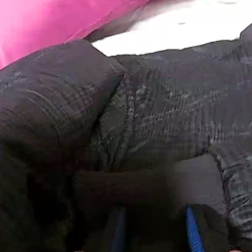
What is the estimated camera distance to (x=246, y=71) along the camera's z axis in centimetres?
19.8

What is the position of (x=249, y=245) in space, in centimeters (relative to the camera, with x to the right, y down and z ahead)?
(6.3, 6.1, 10.2)

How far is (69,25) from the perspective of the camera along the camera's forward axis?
278 millimetres

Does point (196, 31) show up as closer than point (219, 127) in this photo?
No

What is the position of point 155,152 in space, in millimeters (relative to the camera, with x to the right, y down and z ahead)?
(20, 18, 163)

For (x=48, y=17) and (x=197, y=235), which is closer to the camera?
(x=197, y=235)

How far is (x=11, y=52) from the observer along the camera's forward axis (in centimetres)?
27.2

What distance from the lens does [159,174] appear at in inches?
5.19

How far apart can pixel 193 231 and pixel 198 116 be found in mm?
103

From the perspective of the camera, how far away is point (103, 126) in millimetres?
182

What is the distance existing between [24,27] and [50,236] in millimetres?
256

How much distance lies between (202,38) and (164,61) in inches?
3.26

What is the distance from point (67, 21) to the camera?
0.27m

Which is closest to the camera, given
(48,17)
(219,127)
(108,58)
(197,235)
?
(197,235)

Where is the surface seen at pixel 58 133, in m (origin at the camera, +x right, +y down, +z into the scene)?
(-0.036, 0.004, 0.126)

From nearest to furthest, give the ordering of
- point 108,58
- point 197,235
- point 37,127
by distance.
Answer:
1. point 197,235
2. point 37,127
3. point 108,58

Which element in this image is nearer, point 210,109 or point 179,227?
point 179,227

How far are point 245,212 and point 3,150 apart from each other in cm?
11.9

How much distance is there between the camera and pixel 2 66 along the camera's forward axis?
278 millimetres

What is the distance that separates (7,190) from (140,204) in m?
0.07

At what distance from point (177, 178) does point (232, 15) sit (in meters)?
0.30

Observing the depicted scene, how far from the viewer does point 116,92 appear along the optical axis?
20.4cm

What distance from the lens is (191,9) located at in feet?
1.12
